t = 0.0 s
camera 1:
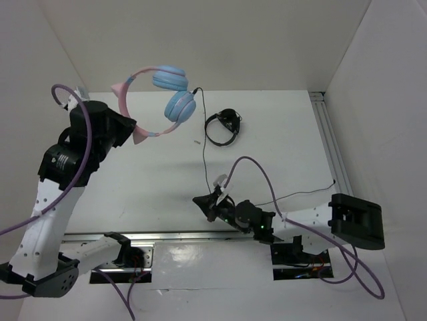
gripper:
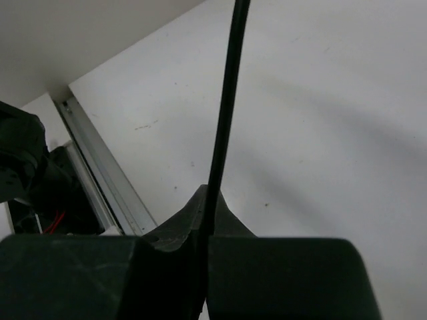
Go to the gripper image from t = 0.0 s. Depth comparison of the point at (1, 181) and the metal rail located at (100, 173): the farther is the metal rail located at (100, 173).
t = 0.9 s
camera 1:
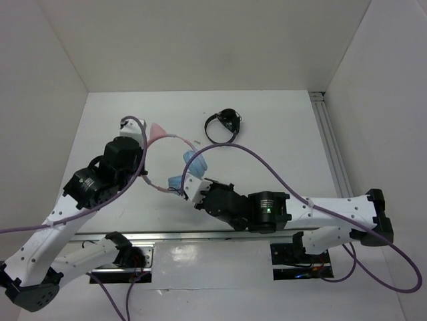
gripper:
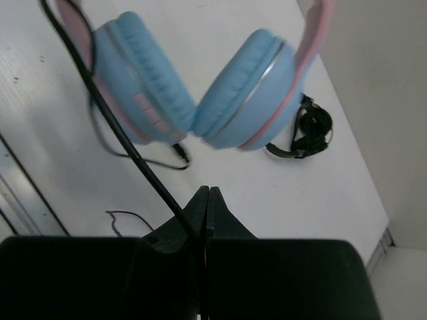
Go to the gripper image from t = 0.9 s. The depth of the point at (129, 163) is 378mm.
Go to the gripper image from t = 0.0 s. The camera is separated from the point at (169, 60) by 516mm.
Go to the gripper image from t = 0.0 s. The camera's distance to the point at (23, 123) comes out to 290mm.
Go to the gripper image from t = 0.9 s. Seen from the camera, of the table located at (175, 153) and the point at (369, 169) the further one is the point at (369, 169).
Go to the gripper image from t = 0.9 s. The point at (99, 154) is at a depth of 357mm.
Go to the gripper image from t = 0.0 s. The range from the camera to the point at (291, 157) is 328mm.
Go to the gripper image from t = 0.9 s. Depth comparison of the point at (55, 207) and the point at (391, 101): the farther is the point at (391, 101).
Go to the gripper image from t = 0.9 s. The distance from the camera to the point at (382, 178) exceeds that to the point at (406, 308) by 105mm.
